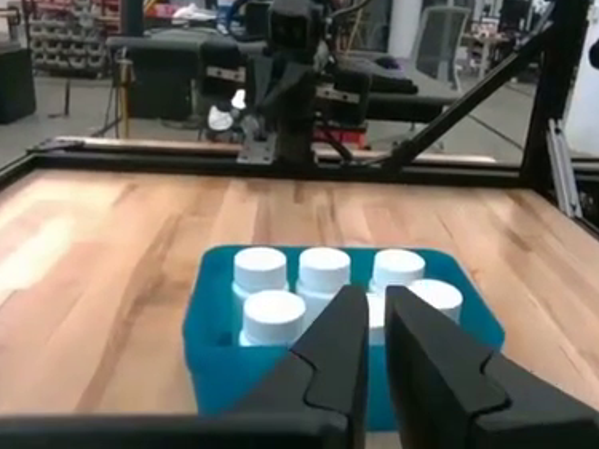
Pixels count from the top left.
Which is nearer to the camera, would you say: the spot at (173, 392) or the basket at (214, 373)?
the basket at (214, 373)
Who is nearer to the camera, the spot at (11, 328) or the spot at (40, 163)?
the spot at (11, 328)
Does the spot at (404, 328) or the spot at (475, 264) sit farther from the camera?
the spot at (475, 264)
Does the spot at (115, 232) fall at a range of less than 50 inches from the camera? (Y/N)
Y
